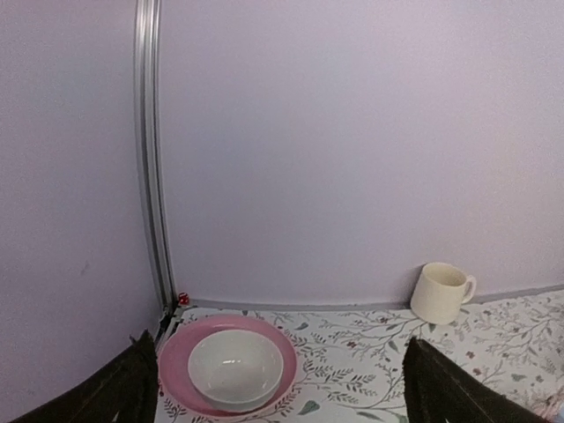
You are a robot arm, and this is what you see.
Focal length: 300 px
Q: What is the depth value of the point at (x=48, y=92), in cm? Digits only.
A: 21.8
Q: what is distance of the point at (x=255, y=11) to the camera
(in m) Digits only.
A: 0.387
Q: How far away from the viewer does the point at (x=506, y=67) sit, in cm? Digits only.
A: 39.9
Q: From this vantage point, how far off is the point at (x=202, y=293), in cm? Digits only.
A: 56.2
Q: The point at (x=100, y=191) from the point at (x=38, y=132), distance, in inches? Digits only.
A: 5.4
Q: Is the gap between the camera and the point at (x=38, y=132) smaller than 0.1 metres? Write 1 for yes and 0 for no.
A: 0
